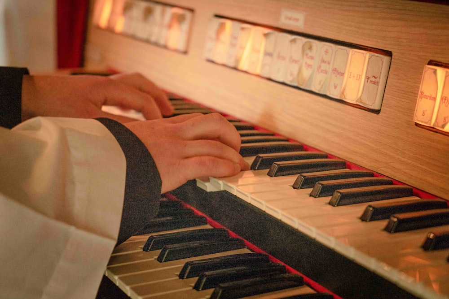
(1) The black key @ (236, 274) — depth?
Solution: Its depth is about 64.9 centimetres.
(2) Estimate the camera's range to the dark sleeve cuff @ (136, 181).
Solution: Roughly 62.2 centimetres from the viewpoint.
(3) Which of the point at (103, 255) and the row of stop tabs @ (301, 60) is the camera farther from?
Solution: My answer is the row of stop tabs @ (301, 60).
